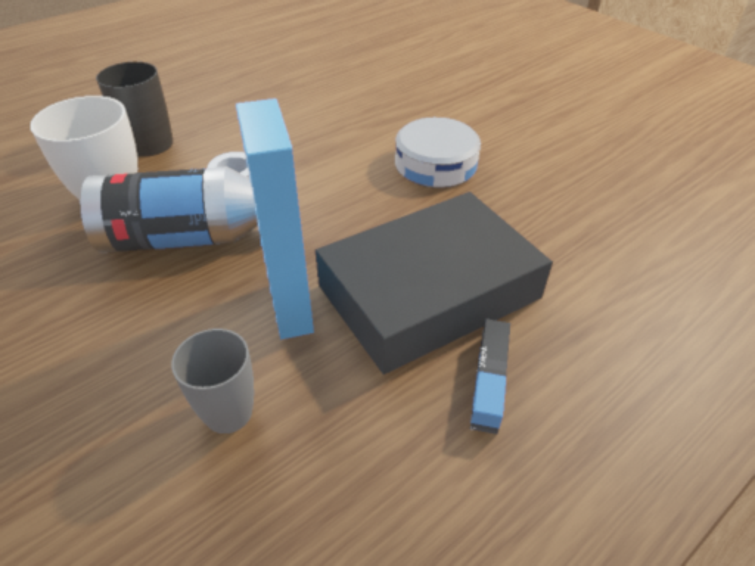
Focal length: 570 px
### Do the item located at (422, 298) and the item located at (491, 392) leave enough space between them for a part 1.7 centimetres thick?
no

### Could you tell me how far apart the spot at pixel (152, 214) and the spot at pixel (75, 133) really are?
15.9 centimetres

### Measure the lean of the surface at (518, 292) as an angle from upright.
0 deg

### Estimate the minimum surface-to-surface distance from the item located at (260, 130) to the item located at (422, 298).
1.3 centimetres

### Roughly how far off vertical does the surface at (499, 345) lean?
90 deg

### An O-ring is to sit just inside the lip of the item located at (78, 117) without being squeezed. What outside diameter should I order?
7.4 centimetres

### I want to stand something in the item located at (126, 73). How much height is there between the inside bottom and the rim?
7.6 centimetres

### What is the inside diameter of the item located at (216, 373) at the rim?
4.3 centimetres

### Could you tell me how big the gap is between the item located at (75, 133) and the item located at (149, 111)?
2.7 centimetres

